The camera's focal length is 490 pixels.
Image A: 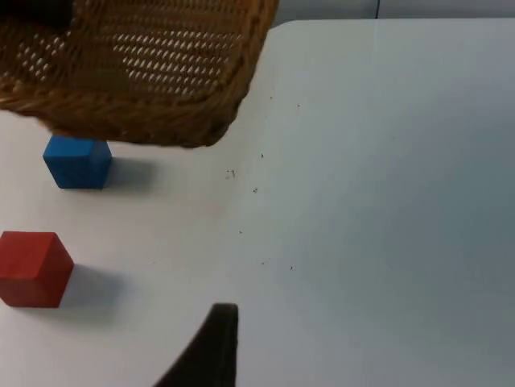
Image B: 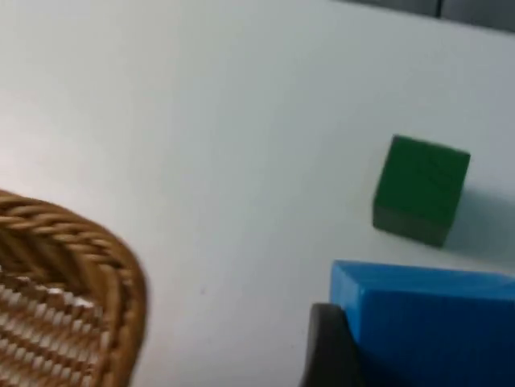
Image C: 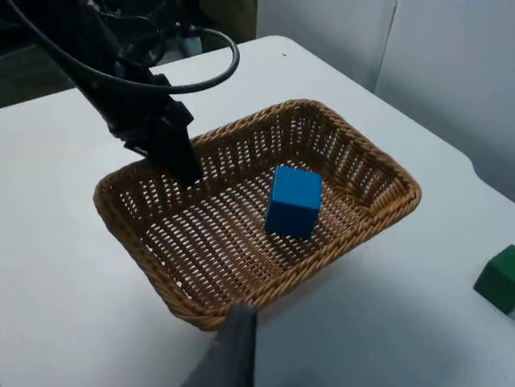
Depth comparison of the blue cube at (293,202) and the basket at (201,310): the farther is the blue cube.
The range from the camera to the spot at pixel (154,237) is 50 centimeters.
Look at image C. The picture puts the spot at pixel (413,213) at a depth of 68 centimeters.
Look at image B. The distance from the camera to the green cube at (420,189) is 31 centimeters.
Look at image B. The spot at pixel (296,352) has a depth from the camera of 34 centimeters.
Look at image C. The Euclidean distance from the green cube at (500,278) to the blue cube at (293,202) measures 27 centimeters.
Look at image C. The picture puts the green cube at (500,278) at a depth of 56 centimeters.
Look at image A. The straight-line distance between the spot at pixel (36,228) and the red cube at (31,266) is 11 centimeters.
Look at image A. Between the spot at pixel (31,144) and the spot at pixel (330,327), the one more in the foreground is the spot at pixel (330,327).
